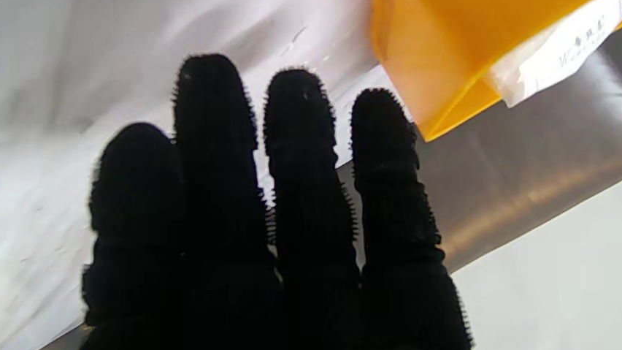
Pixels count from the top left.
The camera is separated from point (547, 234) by 45.8 cm.
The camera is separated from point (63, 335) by 56.4 cm.
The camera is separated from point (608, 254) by 44.3 cm.
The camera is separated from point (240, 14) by 13.5 cm.
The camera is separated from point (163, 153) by 9.1 cm.
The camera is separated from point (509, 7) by 11.0 cm.
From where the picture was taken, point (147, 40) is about 12.3 cm away.
